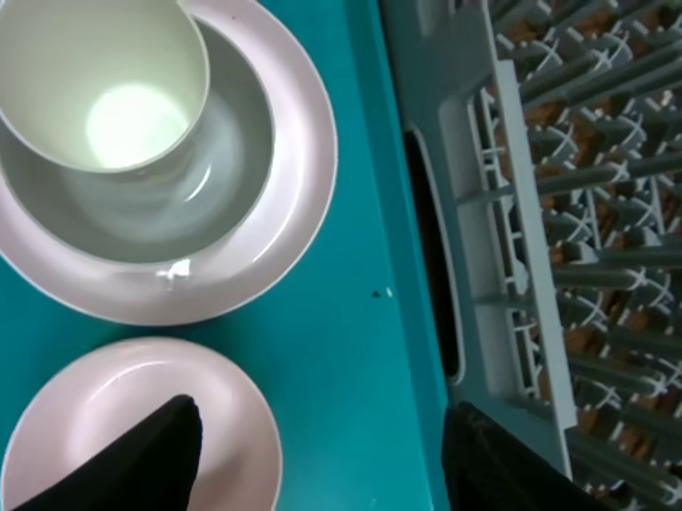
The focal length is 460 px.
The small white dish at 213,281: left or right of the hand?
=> Left.
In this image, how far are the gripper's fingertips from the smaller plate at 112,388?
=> Roughly 184 mm.
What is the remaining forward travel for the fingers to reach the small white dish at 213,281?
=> Roughly 151 mm.
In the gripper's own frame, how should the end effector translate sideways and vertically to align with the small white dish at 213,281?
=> Left by 60 mm, down by 52 mm.
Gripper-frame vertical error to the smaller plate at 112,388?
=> Down by 95 mm.
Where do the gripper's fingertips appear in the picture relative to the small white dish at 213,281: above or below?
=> Below.
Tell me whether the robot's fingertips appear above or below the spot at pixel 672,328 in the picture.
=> Below.
